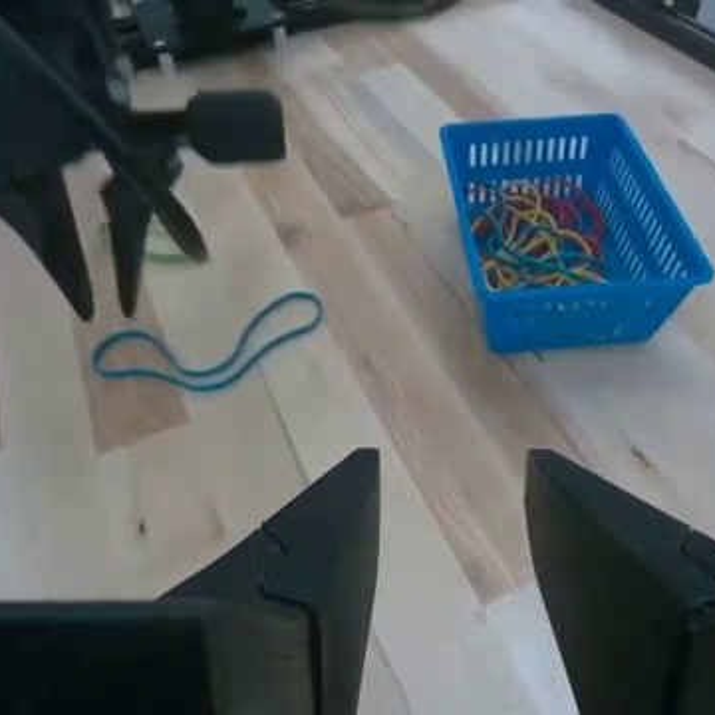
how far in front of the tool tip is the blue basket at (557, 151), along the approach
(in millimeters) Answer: 332 millimeters
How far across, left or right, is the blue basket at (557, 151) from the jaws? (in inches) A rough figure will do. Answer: right: 4 inches
